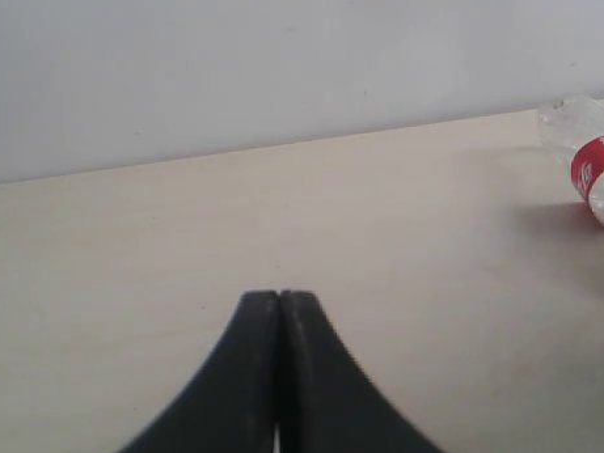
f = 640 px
How far is point column 461, row 333 from me, looking through this camera?
a. 0.199 m
b. 0.430 m
b
What's the range from the camera to point column 150, row 341?
a. 0.305 m
b. 0.440 m
b
Looking at this photo, what's the depth of point column 188, row 148?
a. 1.188 m
b. 0.238 m
c. 0.695 m
d. 0.407 m
c
which of point column 405, row 163 and point column 440, row 232 does the camera see from farther away
a. point column 440, row 232
b. point column 405, row 163
b
Roughly how far is point column 102, row 42 from point column 188, row 148 in the actual scene?
a. 0.300 m
b. 0.144 m
c. 0.627 m
b
